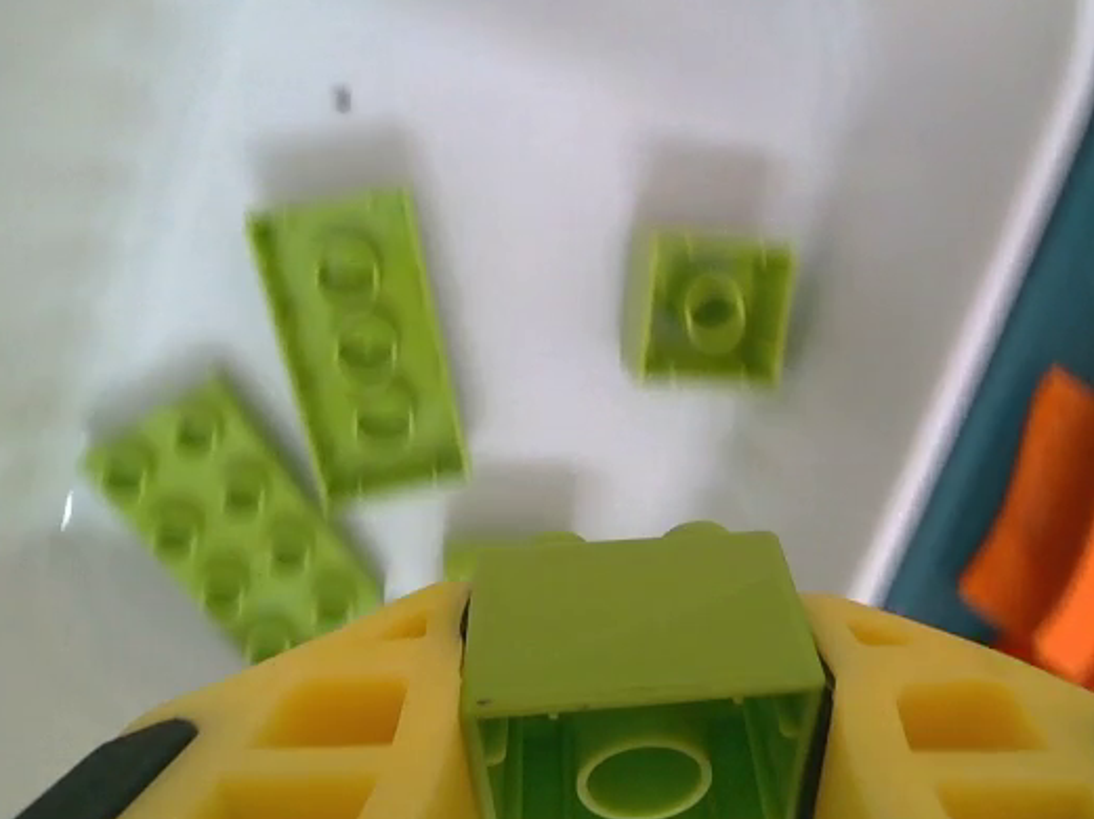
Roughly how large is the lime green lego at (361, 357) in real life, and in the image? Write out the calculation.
True span ≈ 6.2 cm
Opposite edges: (326, 199), (390, 486)
Span in pixels = √((390 - 326)² + (486 - 199)²) = 294 px
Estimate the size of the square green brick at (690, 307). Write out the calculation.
True span ≈ 3.5 cm
Opposite edges: (626, 302), (787, 316)
Span in pixels = √((787 - 626)² + (316 - 302)²) = 162 px
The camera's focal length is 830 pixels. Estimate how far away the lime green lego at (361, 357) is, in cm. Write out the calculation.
Depth = focal length · true span / span in pixels = 830 · 6.2 / 294 = 17.5 cm
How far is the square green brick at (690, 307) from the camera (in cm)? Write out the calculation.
Depth = focal length · true span / span in pixels = 830 · 3.5 / 162 = 17.9 cm
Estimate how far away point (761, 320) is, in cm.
17.8
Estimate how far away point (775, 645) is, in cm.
6.6
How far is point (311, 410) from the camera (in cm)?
17.0
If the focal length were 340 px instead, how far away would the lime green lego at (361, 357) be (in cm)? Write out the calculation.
Depth = focal length · true span / span in pixels = 340 · 6.2 / 294 = 7.2 cm
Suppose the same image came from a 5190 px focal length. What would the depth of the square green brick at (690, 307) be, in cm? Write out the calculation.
Depth = focal length · true span / span in pixels = 5190 · 3.5 / 162 = 112.1 cm
